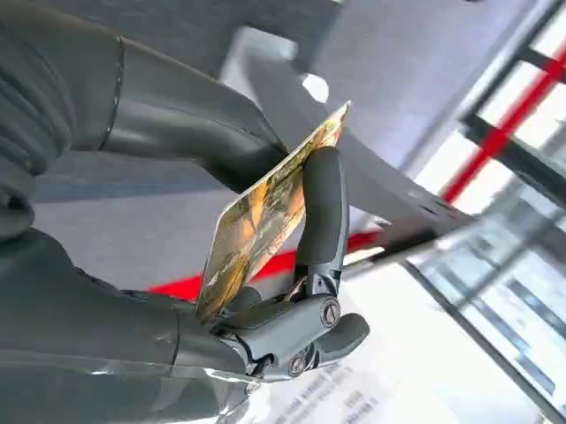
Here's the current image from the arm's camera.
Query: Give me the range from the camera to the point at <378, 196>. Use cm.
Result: 111.6 centimeters
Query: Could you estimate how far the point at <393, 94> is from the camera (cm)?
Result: 251.4 centimeters
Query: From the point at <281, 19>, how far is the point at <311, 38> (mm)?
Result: 219 millimeters
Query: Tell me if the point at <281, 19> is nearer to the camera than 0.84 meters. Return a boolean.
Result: False
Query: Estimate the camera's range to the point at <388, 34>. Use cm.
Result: 205.8 centimeters
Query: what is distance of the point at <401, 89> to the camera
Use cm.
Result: 253.1 centimeters
